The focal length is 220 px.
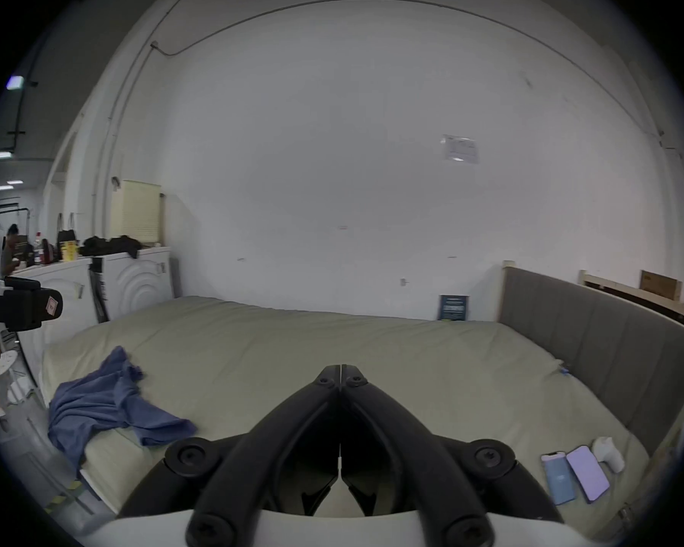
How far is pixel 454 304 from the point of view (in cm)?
112.7

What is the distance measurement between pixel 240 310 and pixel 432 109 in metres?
1.611

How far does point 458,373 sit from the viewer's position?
56.6 centimetres

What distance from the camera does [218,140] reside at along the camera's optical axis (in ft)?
3.891

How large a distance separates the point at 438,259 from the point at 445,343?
50.5cm

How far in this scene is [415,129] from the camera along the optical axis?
1014 mm

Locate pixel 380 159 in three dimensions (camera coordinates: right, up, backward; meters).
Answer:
(0.210, 0.629, -1.076)

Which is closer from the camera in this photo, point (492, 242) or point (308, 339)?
point (308, 339)

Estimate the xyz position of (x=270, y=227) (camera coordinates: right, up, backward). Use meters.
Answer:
(-0.423, 0.275, -1.219)

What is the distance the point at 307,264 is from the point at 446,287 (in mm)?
796

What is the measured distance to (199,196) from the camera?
1.265 meters

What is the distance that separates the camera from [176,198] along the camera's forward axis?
1.299 m

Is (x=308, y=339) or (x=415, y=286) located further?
(x=415, y=286)

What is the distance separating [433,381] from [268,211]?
3.874 ft

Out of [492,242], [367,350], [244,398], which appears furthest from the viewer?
[492,242]

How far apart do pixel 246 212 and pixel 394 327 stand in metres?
1.077

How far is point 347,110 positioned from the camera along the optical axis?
41.25 inches

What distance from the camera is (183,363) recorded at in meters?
0.544

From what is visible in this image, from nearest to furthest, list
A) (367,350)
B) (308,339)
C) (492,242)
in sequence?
(367,350) < (308,339) < (492,242)

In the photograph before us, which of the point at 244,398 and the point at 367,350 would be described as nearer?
the point at 244,398

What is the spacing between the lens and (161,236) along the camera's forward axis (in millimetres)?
1349

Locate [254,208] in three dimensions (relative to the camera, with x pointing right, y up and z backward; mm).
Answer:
(-534, 398, -1217)

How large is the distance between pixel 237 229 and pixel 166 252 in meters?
0.591
